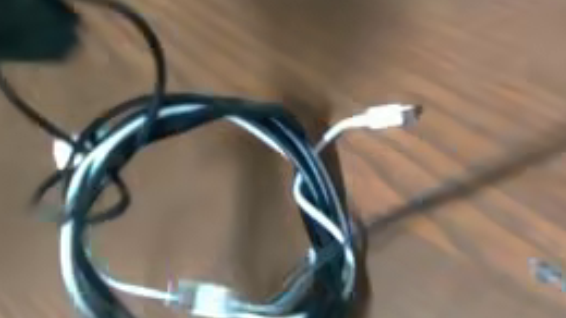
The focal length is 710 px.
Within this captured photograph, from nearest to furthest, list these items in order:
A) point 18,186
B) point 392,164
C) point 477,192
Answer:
point 477,192 < point 392,164 < point 18,186

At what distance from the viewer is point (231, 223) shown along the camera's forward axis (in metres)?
0.381

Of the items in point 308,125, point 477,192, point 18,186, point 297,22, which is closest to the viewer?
point 477,192

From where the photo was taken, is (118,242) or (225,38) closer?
(118,242)

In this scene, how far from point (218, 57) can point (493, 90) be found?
167mm

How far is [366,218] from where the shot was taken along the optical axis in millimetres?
352

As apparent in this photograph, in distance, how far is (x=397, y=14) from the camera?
395 mm

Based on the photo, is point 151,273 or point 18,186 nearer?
point 151,273

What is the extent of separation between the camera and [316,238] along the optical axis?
0.340 meters

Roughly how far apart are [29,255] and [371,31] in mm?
246

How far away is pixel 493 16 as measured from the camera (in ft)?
1.215

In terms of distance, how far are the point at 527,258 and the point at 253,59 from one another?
19.3 cm

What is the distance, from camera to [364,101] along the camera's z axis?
1.246 feet

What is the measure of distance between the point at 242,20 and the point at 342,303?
19.5 cm

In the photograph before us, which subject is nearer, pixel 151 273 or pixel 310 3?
pixel 151 273

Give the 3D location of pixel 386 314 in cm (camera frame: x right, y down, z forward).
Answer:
(4.6, 7.0, 32.9)

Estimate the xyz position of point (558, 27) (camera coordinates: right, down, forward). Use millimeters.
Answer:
(135, -65, 354)

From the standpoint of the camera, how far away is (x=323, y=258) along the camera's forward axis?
329mm

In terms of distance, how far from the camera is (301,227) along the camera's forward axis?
364 millimetres

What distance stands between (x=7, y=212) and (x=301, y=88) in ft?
0.691

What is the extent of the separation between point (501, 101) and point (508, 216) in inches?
2.33

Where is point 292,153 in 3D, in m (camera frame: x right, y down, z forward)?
(0.004, -0.003, 0.352)

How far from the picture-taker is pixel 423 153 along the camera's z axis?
35.4 centimetres
